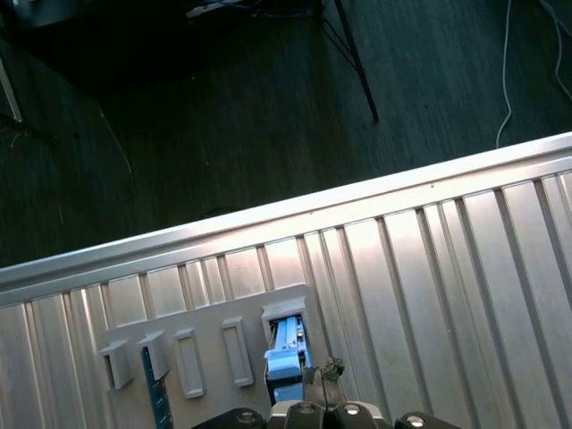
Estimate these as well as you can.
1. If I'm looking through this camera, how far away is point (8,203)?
around 47.0 in
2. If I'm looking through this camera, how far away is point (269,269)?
around 13.5 in
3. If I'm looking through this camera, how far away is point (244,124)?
around 46.1 in
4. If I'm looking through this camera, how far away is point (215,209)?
around 45.4 in
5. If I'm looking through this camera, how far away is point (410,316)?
around 13.2 in
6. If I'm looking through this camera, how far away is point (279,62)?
around 46.6 in
